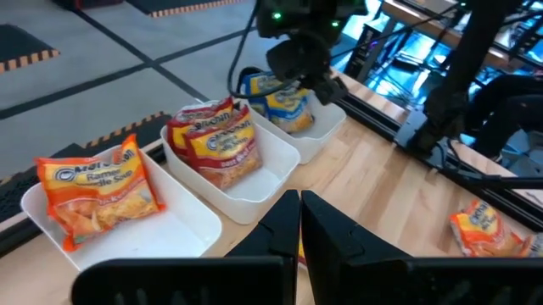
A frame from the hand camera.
Operator: Find the depth of the point at (265, 260). Measure in mm.
Robot: 35
Operator: Depth-wise, the point at (177, 169) or the point at (460, 125): which comes first?
Robot: point at (177, 169)
Operator: What's the depth to the point at (222, 50)? Measure in mm.
Robot: 2359
